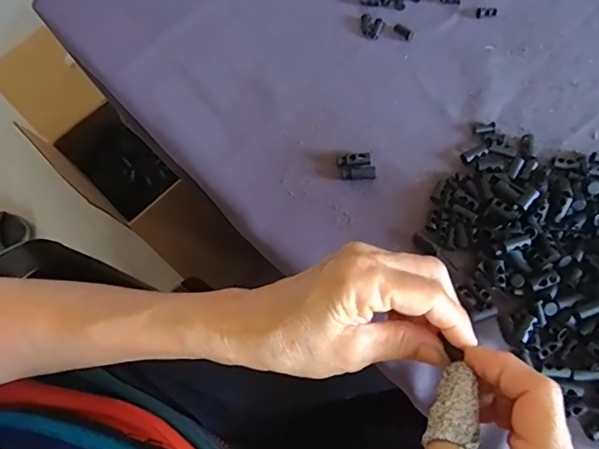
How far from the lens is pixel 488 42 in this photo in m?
0.382

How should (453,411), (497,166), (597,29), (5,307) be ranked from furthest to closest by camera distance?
1. (597,29)
2. (497,166)
3. (5,307)
4. (453,411)

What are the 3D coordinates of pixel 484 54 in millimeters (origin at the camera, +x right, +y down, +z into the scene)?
(147, -136, 378)

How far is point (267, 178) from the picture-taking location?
35.1 centimetres

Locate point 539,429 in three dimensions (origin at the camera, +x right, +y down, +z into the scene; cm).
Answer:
(10.2, 8.7, 20.0)

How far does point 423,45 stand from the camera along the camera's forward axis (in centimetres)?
38.7

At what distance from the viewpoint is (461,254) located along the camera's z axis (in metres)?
0.325

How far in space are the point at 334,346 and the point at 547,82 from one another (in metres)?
0.280

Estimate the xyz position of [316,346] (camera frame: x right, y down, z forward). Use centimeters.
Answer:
(0.9, 6.0, 23.8)

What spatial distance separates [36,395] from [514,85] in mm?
397

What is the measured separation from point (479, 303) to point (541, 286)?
0.130 ft

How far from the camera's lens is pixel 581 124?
0.354 metres

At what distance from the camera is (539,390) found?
20.7 centimetres

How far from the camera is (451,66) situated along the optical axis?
0.378 m

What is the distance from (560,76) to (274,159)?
0.235 m

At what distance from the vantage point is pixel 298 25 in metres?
0.401

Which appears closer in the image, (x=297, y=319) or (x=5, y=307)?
(x=297, y=319)

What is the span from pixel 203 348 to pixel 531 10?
368mm

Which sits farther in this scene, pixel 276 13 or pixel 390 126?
pixel 276 13

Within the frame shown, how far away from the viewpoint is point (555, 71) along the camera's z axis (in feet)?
1.220

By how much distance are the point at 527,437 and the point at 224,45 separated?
34.7 cm

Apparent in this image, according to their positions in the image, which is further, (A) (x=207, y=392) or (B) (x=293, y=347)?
(A) (x=207, y=392)

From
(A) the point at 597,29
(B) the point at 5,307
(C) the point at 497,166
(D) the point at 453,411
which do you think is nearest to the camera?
(D) the point at 453,411
